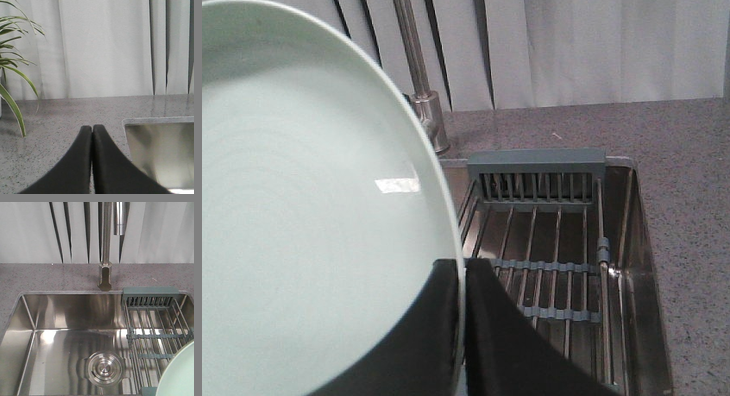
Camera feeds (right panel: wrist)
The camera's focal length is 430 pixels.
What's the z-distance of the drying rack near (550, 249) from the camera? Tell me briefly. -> About 22.6 inches from the camera.
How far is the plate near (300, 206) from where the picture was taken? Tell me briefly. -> 6.3 inches from the camera.
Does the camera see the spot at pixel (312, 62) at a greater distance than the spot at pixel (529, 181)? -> No
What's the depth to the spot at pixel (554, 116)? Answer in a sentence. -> The depth is 28.0 inches.
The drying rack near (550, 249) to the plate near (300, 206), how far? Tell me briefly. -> Approximately 17.9 inches.
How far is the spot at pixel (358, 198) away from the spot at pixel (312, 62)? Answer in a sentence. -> My estimate is 2.0 inches.
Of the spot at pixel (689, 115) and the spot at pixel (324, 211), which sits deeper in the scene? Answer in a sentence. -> I think the spot at pixel (689, 115).
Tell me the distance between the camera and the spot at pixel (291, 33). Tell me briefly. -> Depth: 5.8 inches.
